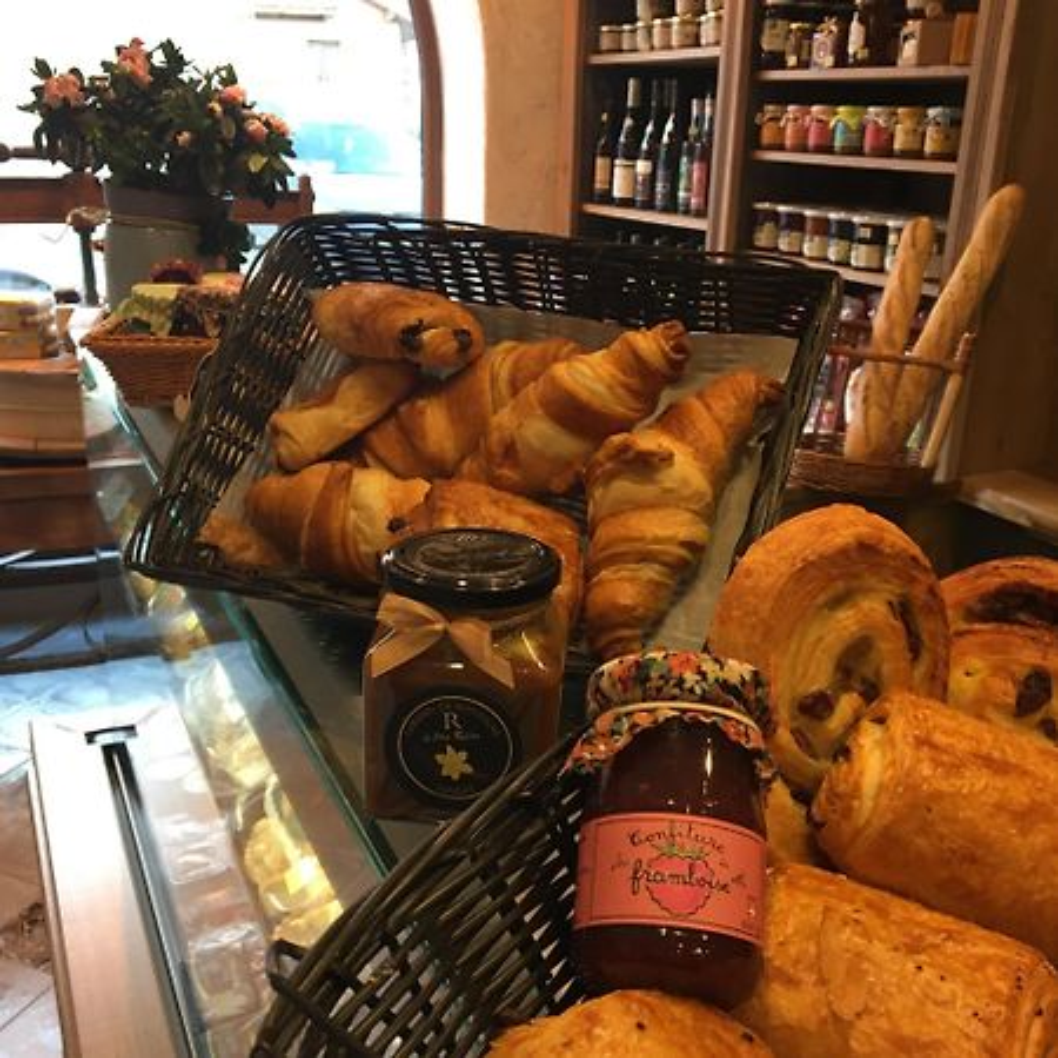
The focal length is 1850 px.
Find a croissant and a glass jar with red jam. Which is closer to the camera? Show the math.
Croissant: pixel (661, 504), depth ≈ 88.1 cm
Glass jar with red jam: pixel (673, 828), depth ≈ 63.0 cm
Comparison: 63.0 < 88.1
Answer: glass jar with red jam
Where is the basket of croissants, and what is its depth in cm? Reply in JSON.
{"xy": [478, 412], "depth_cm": 97.7}
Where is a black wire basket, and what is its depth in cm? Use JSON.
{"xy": [464, 278], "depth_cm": 107.4}
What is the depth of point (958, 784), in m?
0.67
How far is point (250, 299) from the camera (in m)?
1.03
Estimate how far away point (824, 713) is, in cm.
70.9
